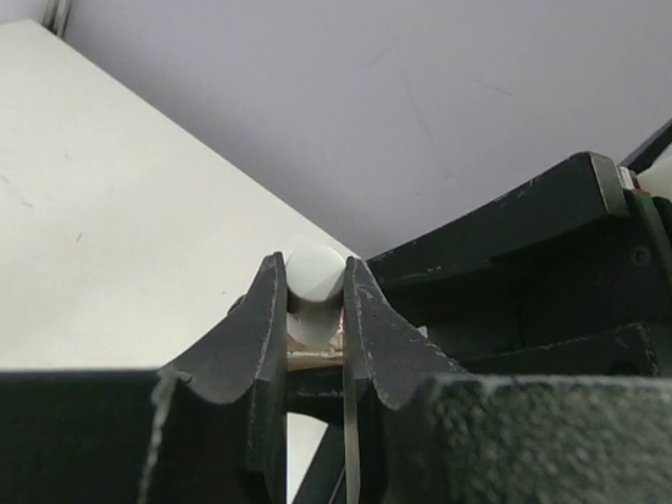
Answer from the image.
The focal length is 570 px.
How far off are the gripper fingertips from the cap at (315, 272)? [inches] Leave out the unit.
0.5
